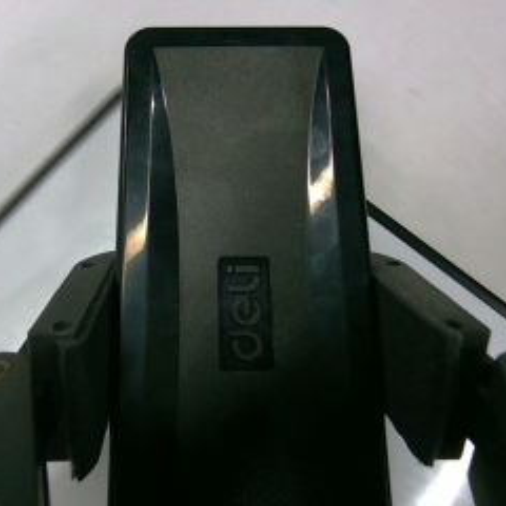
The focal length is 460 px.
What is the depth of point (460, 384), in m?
0.061
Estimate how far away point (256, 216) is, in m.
0.081
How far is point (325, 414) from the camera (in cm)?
7.4
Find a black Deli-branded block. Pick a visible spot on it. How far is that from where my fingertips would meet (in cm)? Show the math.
Where the fingertips would meet: at (237, 283), depth: about 11.4 cm
Black Deli-branded block: at (249, 418), depth: about 7.4 cm
Ahead = object depth - fingertip depth = 7.4 - 11.4 = -4.0 cm
Right of the fingertips: about -0.1 cm
Down from the fingertips: about 1.9 cm
Total distance = sqrt(ahead^2 + right^2 + down^2) = sqrt((-4.0)^2 + (-0.1)^2 + 1.9^2) = 4.4 cm
